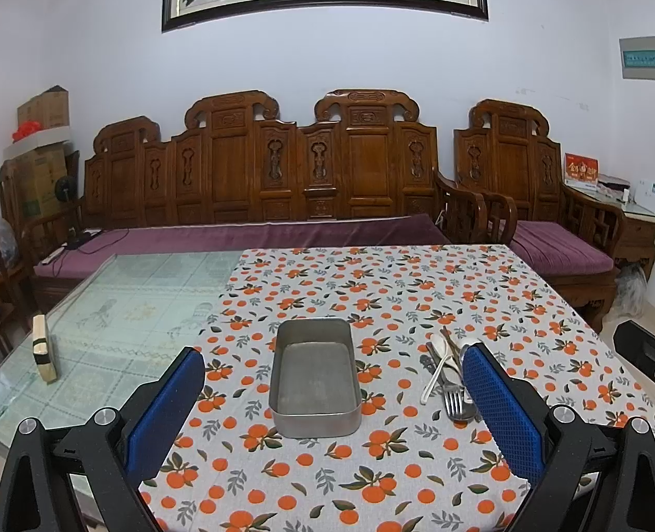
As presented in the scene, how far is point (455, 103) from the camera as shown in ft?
4.665

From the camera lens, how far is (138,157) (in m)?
1.534

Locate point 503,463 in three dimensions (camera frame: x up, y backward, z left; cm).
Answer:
(-26.2, -31.3, -22.9)

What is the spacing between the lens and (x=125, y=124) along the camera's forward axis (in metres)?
1.477

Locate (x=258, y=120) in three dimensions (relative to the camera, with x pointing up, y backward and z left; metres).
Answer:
(0.739, -1.481, 0.355)

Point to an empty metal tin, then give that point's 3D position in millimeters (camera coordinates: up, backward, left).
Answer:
(316, 380), at (-182, -484, 18)

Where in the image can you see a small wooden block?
(44,347)

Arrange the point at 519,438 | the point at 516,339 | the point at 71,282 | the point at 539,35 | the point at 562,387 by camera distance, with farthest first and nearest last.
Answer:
the point at 539,35, the point at 71,282, the point at 516,339, the point at 562,387, the point at 519,438

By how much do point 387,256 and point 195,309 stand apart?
53.2 cm

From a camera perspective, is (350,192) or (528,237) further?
(350,192)

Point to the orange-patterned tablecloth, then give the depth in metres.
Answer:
[386,300], 0.693 metres

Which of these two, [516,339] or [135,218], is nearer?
[516,339]

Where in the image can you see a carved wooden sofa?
(262, 181)

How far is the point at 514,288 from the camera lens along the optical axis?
0.702 meters

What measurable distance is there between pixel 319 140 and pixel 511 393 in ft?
5.141

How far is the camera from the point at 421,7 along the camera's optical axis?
119.9cm

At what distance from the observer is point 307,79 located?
141.7cm

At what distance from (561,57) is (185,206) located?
2393 millimetres

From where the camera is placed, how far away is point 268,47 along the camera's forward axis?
52.95 inches

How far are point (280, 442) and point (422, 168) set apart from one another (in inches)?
56.61

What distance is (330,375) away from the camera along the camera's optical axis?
1.623ft
